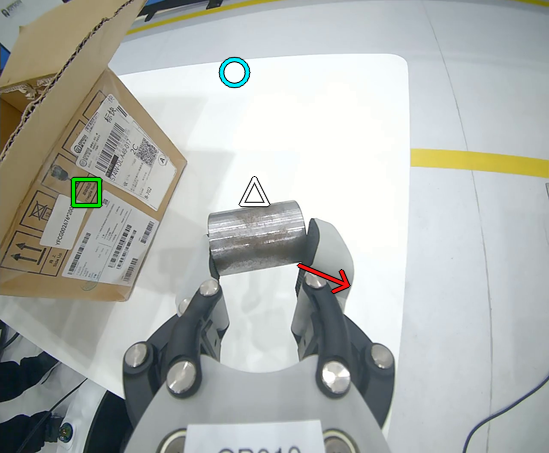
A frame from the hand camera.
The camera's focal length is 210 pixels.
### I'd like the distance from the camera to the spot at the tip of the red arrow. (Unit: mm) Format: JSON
{"value_mm": 88}

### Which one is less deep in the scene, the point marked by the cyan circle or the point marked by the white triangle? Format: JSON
{"value": "point marked by the white triangle"}

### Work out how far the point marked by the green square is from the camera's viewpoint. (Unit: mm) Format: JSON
{"value_mm": 206}

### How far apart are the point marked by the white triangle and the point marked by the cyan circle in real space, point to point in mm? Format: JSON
{"value_mm": 271}

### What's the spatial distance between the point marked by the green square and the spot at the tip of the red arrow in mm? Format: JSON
{"value_mm": 258}

